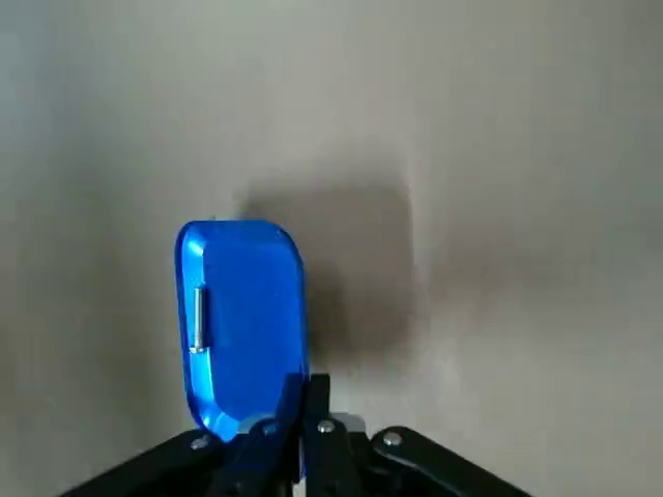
Need depth of the small blue parts tray at pixel (242, 320) from the camera.
[1] 90 mm [2] 165 mm [3] 302 mm
Answer:
[2]
Estimate the distance from the camera to the long screw at pixel (197, 318).
[1] 106 mm [2] 166 mm [3] 67 mm [4] 43 mm
Answer:
[2]
What's the depth to the surface at (461, 335)?
[1] 387 mm [2] 187 mm [3] 43 mm [4] 90 mm
Answer:
[2]
Range to the surface at (423, 127)?
[1] 317 mm [2] 179 mm [3] 57 mm [4] 101 mm
Answer:
[2]
Does the surface at (110, 377) appear closer to the camera than the surface at (294, 176) in this picture?
[1] Yes [2] No
Answer:
[2]
In the actual world, the long screw at pixel (197, 318) is how far from the small blue parts tray at pixel (242, 320)?
[1] 19 mm [2] 37 mm
Answer:
[1]
